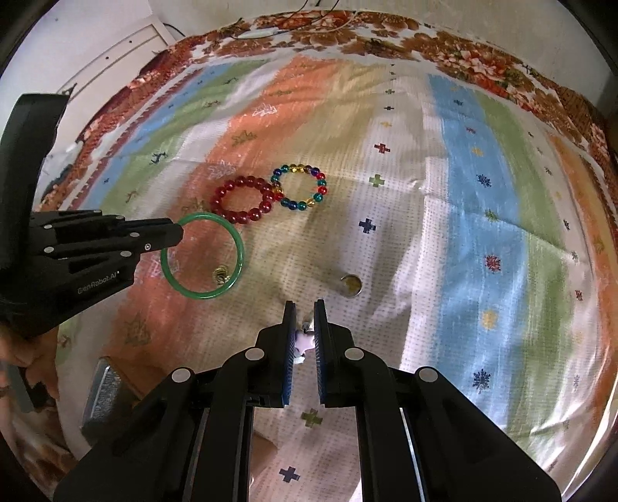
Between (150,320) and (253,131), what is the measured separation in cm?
28.4

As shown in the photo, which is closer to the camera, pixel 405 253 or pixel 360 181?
pixel 405 253

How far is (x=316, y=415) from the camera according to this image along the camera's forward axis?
152 millimetres

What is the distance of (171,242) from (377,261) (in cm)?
17.3

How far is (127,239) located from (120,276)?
1.13 inches

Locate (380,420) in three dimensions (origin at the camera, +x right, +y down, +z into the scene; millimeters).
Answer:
(18, 42, 47)

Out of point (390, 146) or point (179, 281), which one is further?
point (390, 146)

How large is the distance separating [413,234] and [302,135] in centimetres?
19.3

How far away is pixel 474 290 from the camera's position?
183 mm

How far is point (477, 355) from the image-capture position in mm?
158

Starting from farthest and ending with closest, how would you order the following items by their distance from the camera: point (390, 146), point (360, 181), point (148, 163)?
point (148, 163) → point (390, 146) → point (360, 181)

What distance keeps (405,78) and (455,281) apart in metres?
0.422

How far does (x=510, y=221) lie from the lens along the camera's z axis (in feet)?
0.680

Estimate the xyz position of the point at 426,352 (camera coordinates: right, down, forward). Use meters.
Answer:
(0.097, 0.082, 0.166)

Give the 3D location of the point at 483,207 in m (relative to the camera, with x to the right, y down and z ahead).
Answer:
(0.203, -0.053, 0.217)

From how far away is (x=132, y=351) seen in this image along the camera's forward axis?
0.599 feet

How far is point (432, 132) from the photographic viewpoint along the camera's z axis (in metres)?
0.272

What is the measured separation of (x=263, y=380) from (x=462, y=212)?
250 mm

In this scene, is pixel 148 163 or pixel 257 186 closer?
pixel 257 186

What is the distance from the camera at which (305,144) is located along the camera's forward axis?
0.918 feet

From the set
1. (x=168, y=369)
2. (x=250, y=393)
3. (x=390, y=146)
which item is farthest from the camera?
(x=390, y=146)

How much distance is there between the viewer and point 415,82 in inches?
13.79

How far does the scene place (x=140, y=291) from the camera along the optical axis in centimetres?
21.2
